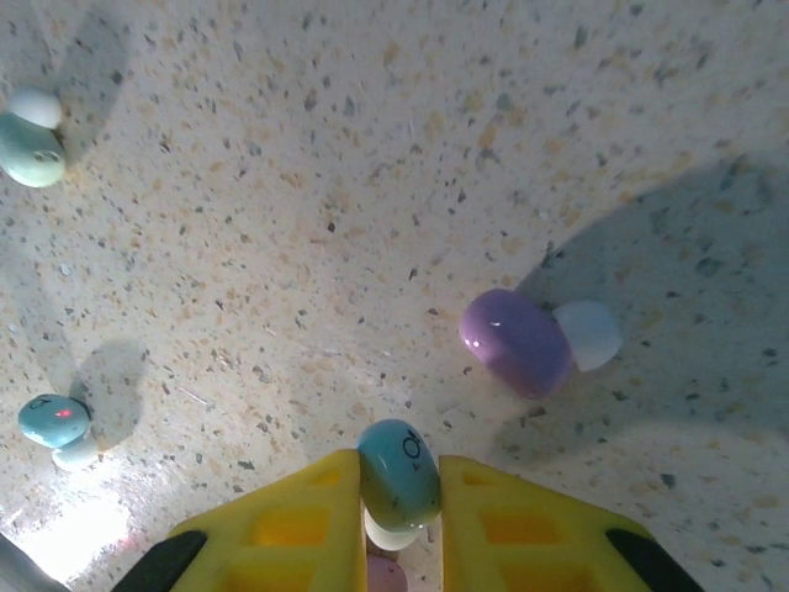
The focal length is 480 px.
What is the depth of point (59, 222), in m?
0.15
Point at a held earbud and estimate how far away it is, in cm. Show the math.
Location: (397, 475)
Edge pixels: (392, 420), (407, 546)
Apparent size = sqrt((407 - 392)^2 + (546 - 420)^2) = 127 px
Physical size ≈ 2.5 cm
Depth = focal length * physical size / apparent size = 480 * 2.5 / 127 = 9.4 cm
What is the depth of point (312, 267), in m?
0.11
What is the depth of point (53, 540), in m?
0.18
